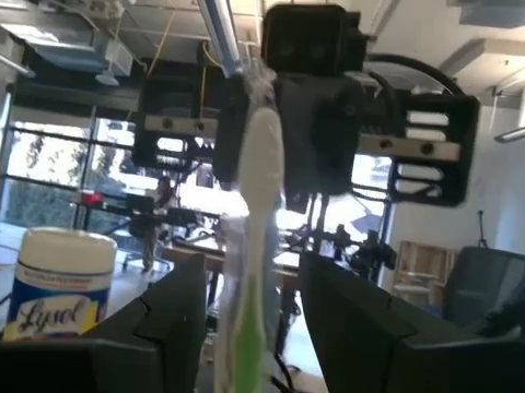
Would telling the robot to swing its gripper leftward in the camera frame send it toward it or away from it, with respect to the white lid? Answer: Toward it.
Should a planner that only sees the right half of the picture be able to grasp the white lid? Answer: No.
